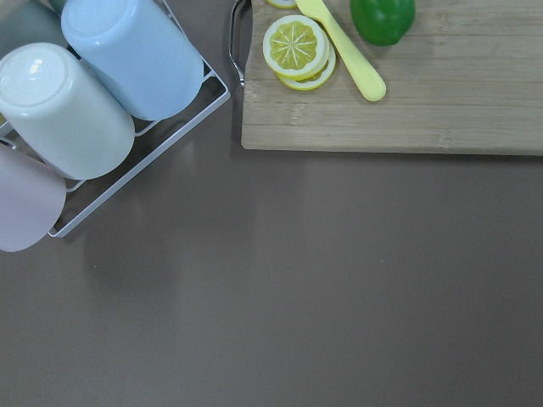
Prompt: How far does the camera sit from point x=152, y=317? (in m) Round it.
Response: 0.38 metres

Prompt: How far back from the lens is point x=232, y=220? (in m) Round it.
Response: 0.39 metres

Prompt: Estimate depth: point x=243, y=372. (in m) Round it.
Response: 0.37 metres

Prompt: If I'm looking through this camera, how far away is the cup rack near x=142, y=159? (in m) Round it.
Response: 0.40 metres

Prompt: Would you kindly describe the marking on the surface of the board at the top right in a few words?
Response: Fine horizontal wood grain

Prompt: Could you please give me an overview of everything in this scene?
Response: Several pastel cups sit upside down on a light rack at the upper left of a plain dark grey surface. At the upper right is a wooden board with a metal handle, holding yellow citrus slices, a yellow-green handled item and part of a shiny green object. The rest of the surface is empty.

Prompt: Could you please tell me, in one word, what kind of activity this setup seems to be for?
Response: Cooking

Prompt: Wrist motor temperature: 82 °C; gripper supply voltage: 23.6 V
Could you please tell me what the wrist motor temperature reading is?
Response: 82 °C

